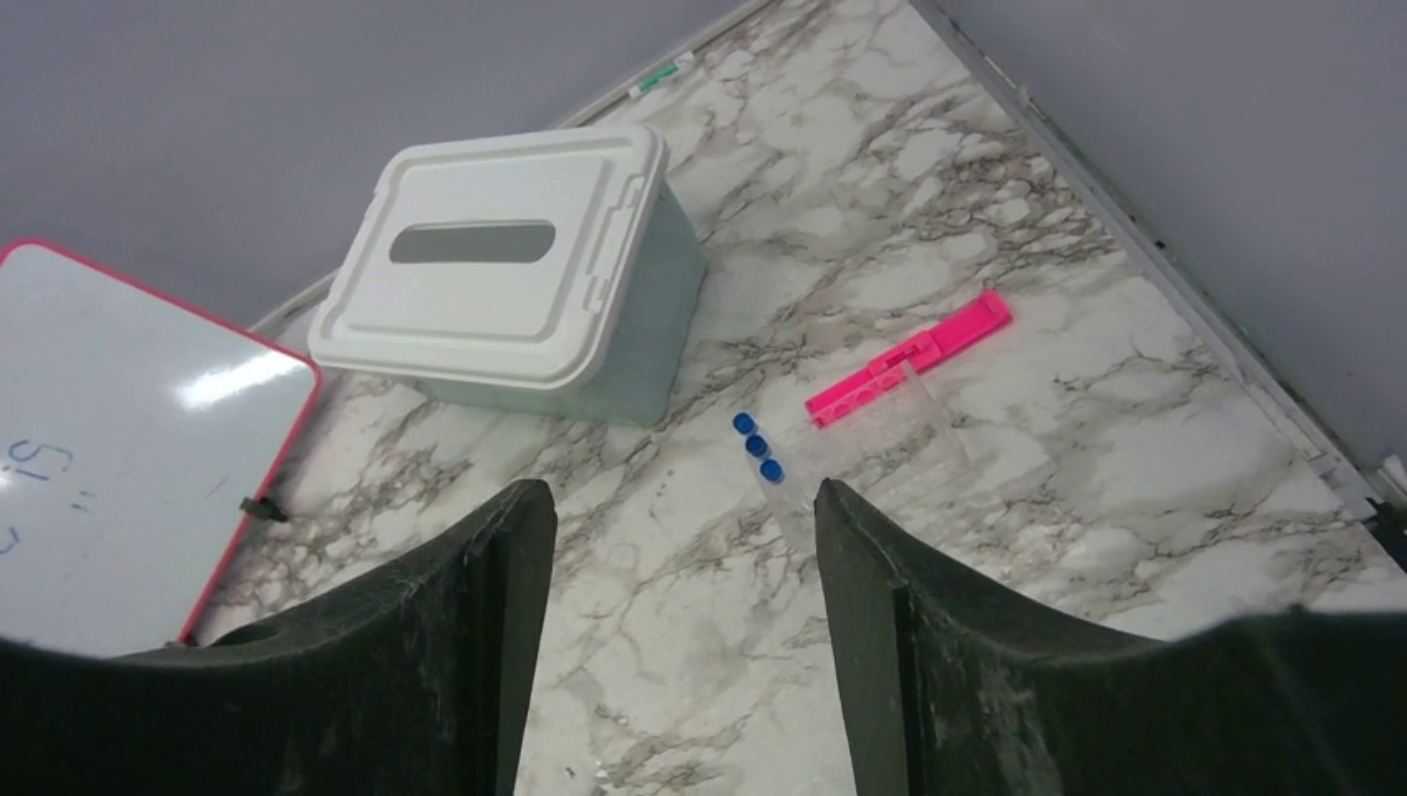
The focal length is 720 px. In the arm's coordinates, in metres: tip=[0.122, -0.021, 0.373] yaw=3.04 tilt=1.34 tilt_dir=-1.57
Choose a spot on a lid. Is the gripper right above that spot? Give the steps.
Lid: at (477, 294)
Going straight down, the gripper lands at: (934, 660)
Offset right in the picture: about -0.267 m
Offset up in the picture: about 0.250 m
Picture right, in the arm's axes = (cos(yaw), sin(yaw)) = (cos(3.04), sin(3.04)) = (-0.995, 0.101)
Picture up, in the arm's axes = (-sin(yaw), cos(yaw)) = (-0.101, -0.995)
Move = offset right * picture right + offset up * picture up = -0.267 * (-0.995, 0.101) + 0.250 * (-0.101, -0.995) = (0.240, -0.276) m
New position = tip + move = (0.122, -0.021) + (0.240, -0.276) = (0.362, -0.297) m
Distance to move = sqrt(0.240^2 + (-0.276)^2) = 0.366 m
Lined up (within 0.02 m)? 0.366 >= 0.02, so no
